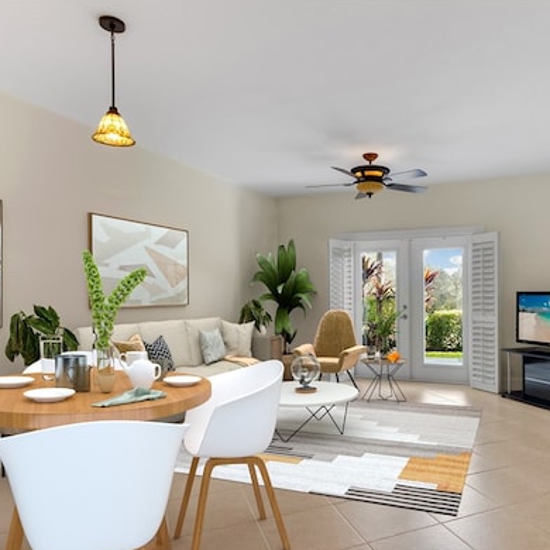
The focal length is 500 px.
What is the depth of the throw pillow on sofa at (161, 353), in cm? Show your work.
Endpoints: (153, 340), (166, 372)
Actual size ≈ 30.4 cm
Size in pixels = √((166 - 153)² + (372 - 340)²) = 35 px
Depth = focal length × actual size / size in pixels = 500 × 30.4 / 35 = 434.3 cm
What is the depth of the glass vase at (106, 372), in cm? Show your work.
Endpoints: (104, 346), (107, 393)
Actual size ≈ 19.0 cm
Size in pixels = √((107 - 104)² + (393 - 346)²) = 47 px
Depth = focal length × actual size / size in pixels = 500 × 19.0 / 47 = 202.1 cm
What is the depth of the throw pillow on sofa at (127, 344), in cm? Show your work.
Endpoints: (117, 350), (142, 340)
Actual size ≈ 21.8 cm
Size in pixels = √((142 - 117)² + (350 - 340)²) = 27 px
Depth = focal length × actual size / size in pixels = 500 × 21.8 / 27 = 403.7 cm
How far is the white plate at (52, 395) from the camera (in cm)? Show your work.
Endpoints: (23, 393), (75, 393)
Actual size ≈ 19.5 cm
Size in pixels = 75 - 23 = 52 px
Depth = focal length × actual size / size in pixels = 500 × 19.5 / 52 = 187.5 cm
